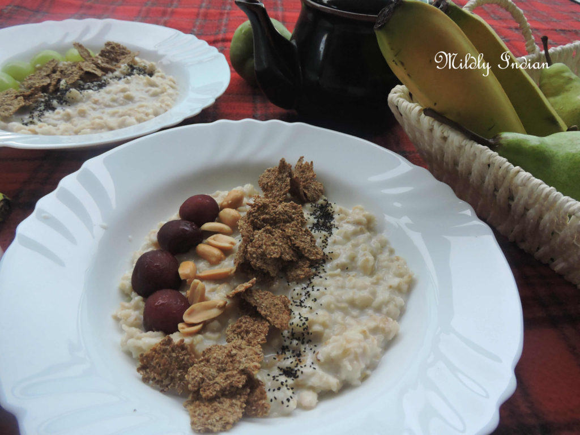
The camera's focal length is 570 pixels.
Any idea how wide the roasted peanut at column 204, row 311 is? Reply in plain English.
Just about 0.3 inches.

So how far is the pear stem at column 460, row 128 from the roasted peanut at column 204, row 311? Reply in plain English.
Somewhere around 5.9 inches.

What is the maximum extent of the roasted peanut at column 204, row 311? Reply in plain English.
0.8 inches end to end.

